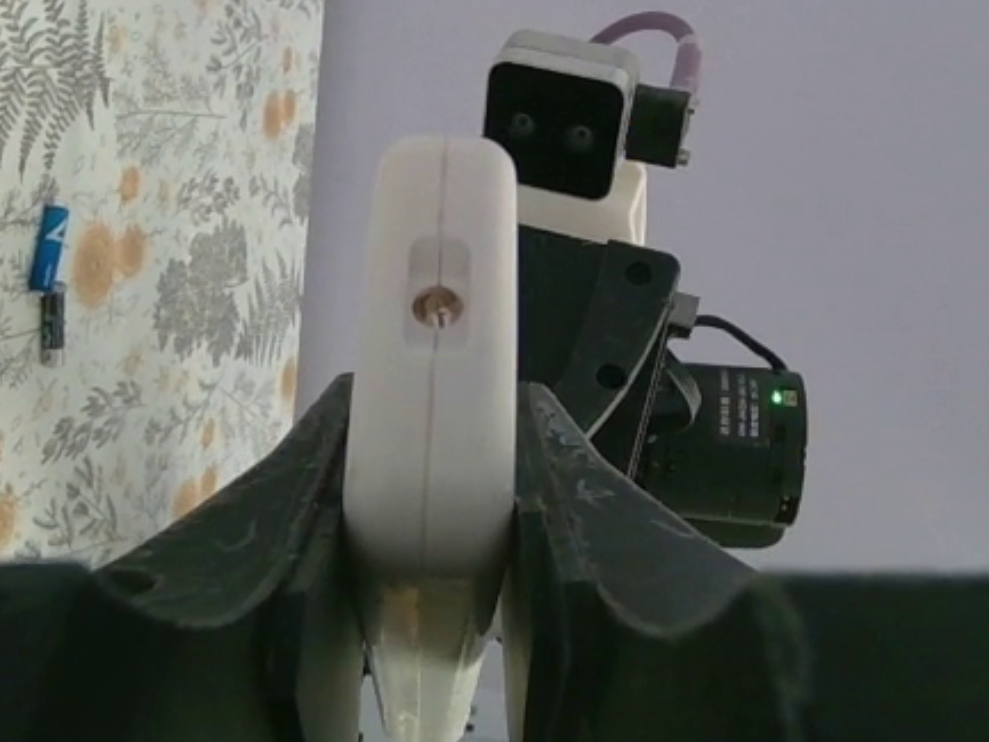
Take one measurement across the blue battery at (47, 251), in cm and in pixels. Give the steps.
True size ~ 4.2 cm
Edges: (39, 290), (58, 205)
Apparent size = sqrt((58 - 39)**2 + (290 - 205)**2) = 87 px
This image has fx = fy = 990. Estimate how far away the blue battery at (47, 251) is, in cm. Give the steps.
Distance from the camera = focal length * true size / apparent size = 990 * 4.2 / 87 = 47.8 cm
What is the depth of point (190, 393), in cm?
66.3
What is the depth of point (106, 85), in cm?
51.9
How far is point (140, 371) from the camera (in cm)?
58.8
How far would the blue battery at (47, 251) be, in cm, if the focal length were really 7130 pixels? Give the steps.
Distance from the camera = focal length * true size / apparent size = 7130 * 4.2 / 87 = 344.2 cm
